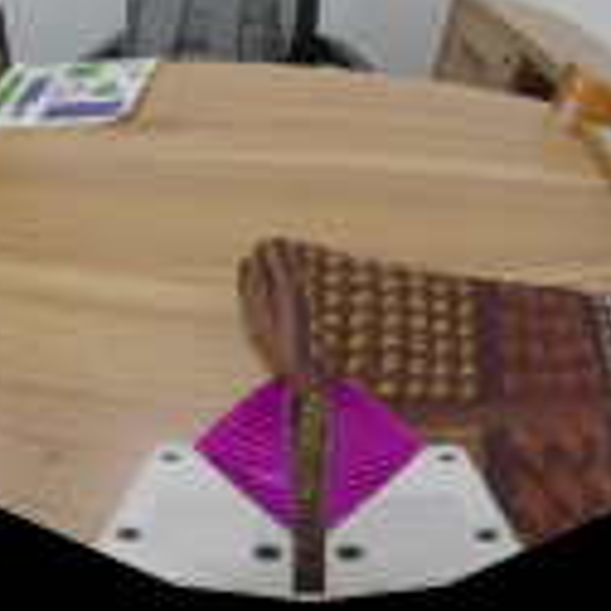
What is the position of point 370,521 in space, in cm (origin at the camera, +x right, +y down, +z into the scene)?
(1.4, 4.8, 8.3)

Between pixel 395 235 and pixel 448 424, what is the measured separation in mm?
139

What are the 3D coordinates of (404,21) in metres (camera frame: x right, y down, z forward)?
(0.371, -1.018, 1.268)

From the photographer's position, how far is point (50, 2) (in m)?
1.023

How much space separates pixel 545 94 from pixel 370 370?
858mm

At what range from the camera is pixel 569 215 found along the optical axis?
31.9 centimetres

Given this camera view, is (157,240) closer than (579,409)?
No

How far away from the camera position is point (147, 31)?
63.9 centimetres

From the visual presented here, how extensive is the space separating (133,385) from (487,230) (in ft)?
0.851

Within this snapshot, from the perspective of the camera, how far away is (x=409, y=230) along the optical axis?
0.932 ft

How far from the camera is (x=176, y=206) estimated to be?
0.890 ft

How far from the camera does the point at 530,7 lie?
922 mm

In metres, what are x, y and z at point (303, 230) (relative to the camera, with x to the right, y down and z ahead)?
(-0.002, -0.048, 0.272)

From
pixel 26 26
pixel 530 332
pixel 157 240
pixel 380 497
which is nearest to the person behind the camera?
pixel 380 497

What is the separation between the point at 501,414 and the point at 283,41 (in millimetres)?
897

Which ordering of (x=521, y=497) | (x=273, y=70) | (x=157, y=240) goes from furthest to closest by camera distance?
(x=273, y=70)
(x=157, y=240)
(x=521, y=497)

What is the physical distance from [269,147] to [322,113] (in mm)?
76

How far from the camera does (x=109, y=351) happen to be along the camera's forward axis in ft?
0.678

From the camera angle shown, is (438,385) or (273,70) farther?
(273,70)

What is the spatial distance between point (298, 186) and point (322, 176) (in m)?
0.023

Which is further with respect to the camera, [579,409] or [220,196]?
[220,196]

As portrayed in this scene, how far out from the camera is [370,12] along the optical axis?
123.6 cm

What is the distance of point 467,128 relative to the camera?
377 millimetres
